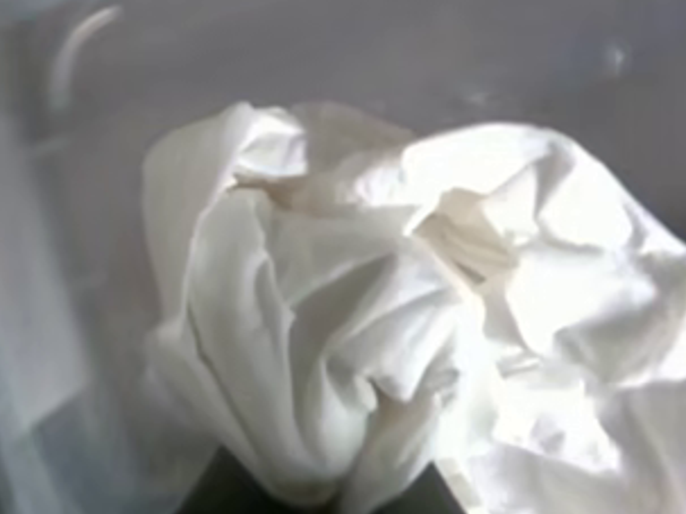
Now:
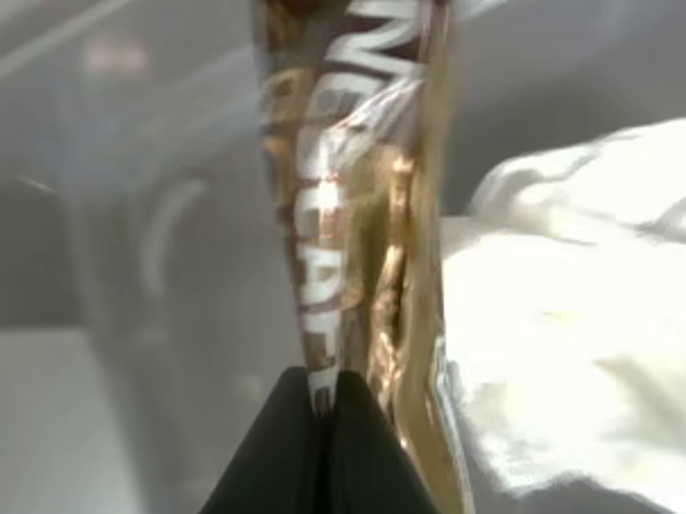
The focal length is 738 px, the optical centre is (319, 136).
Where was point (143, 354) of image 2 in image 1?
[42, 159]
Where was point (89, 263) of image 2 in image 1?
out of view
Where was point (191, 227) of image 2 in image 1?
[99, 49]
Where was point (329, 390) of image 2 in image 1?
on the gripper
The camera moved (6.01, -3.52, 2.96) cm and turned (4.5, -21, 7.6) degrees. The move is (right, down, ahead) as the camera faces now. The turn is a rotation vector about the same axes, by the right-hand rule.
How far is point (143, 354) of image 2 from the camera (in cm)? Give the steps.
Same point in image 1: (42, 159)
Lens distortion: small
With the camera's turn undone = (42, 159) rotated by (-4.5, 21, -7.6) degrees = (332, 231)
Parallax in x = 332 - 143 = 189 px
Pixels from centre = 332 - 319 = 13 px
Depth = (focal length * move right - pixels from centre * move ahead) / parallax = (738 * 6.01 - 13 * 2.96) / 189 = (4435.38 - 38.48) / 189 = 4396.9 / 189 = 23.3 cm
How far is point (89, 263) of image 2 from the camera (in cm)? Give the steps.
Same point in image 1: out of view, so can't triangulate
Estimated depth ≈ 24.8 cm
